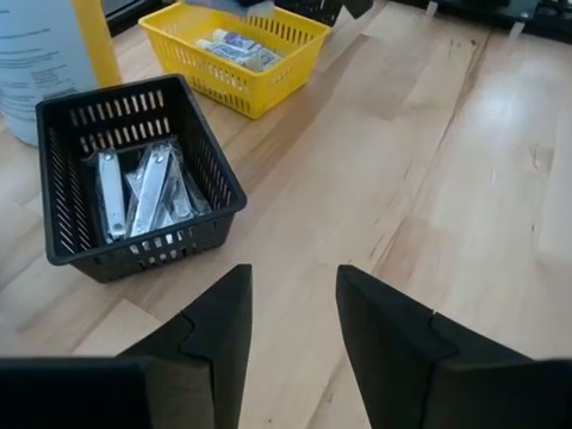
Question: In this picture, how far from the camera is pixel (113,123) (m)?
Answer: Roughly 0.306 m

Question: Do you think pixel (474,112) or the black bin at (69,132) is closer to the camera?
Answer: The black bin at (69,132)

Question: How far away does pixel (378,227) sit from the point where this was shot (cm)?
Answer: Roughly 29.1 cm

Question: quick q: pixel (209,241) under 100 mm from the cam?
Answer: No

